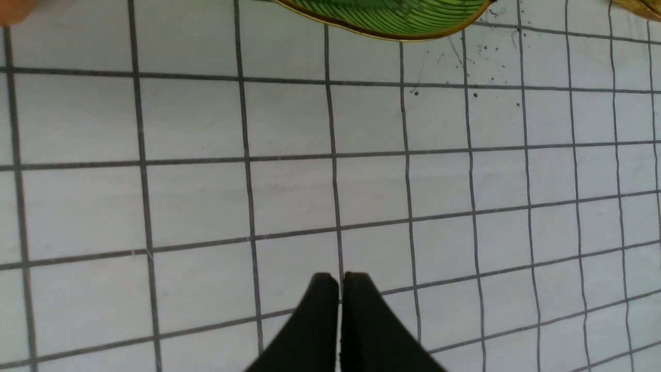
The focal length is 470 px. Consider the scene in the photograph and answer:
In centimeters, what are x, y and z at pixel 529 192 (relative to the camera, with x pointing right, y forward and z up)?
(13.5, 32.1, 0.0)

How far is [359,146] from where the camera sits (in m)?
0.263

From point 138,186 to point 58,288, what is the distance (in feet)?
0.177

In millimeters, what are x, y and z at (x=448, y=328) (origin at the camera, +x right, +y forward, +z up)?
(72, 290, -85)

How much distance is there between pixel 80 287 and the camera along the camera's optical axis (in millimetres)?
204

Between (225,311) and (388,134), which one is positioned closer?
(225,311)

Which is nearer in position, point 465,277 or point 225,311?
point 225,311

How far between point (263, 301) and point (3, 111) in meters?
0.142

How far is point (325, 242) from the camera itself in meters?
0.254

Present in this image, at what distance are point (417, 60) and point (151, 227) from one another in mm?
178

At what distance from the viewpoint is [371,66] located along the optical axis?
0.267m

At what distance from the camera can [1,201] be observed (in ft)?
0.625

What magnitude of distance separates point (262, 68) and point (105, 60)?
0.072m

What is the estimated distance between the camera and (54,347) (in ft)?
0.654

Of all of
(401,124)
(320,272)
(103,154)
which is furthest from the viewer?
(401,124)

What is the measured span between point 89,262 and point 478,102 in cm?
24.0

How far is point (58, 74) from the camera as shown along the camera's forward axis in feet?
0.653

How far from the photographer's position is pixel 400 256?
275mm

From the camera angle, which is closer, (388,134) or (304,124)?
(304,124)

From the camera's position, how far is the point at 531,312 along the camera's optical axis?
321 millimetres

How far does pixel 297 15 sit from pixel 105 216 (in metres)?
0.138

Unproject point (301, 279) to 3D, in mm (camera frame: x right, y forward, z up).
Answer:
(-17, 248, -47)

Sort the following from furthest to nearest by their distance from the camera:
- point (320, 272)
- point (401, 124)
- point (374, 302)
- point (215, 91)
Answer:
point (401, 124), point (320, 272), point (215, 91), point (374, 302)
